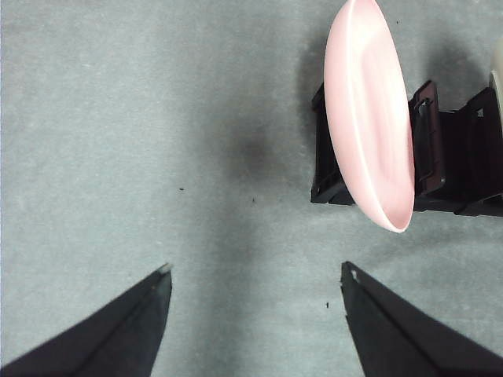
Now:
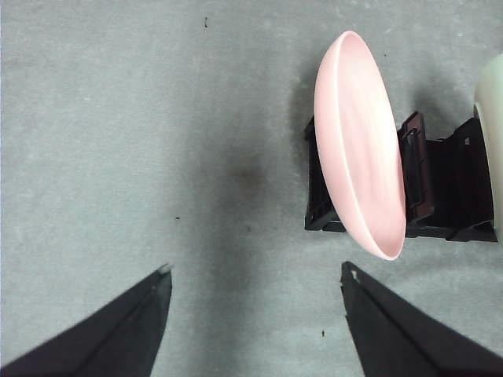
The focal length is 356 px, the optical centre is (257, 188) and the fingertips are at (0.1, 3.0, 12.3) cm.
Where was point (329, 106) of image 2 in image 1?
[339, 76]
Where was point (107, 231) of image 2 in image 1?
[110, 201]
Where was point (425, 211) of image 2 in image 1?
[435, 184]
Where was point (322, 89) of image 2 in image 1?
[332, 57]
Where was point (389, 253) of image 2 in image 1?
[396, 226]
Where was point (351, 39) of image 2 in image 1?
[364, 5]
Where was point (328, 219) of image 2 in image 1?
[334, 192]
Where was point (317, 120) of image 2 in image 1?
[327, 90]
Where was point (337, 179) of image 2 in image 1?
[348, 153]
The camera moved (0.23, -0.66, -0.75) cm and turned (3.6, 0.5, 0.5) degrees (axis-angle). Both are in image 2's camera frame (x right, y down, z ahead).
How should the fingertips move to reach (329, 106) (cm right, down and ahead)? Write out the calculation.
In image 1: (339, 76)
Lens distortion: small
With the camera's turn undone = (339, 76) rotated by (-3.6, -0.5, -0.5) degrees = (333, 100)
Parallax in y = 100 - 106 = -6 px, too small to triangulate
Depth by eye ≈ 24.9 cm
Right of the camera = (x - centre x) * depth / focal length = (329 - 257) * 24.9 / 356 = 5.0 cm
Down from the camera = (y - centre y) * depth / focal length = (106 - 188) * 24.9 / 356 = -5.7 cm
Offset = (right, down, depth) - fingertips = (5.0, -5.7, 24.9) - (0.1, 3.0, 12.3) = (4.9, -8.7, 12.6) cm
If I closed now, would that point be between the fingertips? no
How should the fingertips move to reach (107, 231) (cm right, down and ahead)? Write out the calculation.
In image 1: (110, 201)
Lens distortion: small
With the camera's turn undone = (110, 201) rotated by (-3.6, -0.5, -0.5) degrees = (106, 225)
Parallax in y = 225 - 231 = -6 px, too small to triangulate
Depth by eye ≈ 34.9 cm
Right of the camera ≈ -14.6 cm
Down from the camera ≈ 4.1 cm
Offset = (right, down, depth) - fingertips = (-14.6, 4.1, 34.9) - (0.1, 3.0, 12.3) = (-14.7, 1.1, 22.6) cm
If I closed now, would that point be between the fingertips? no
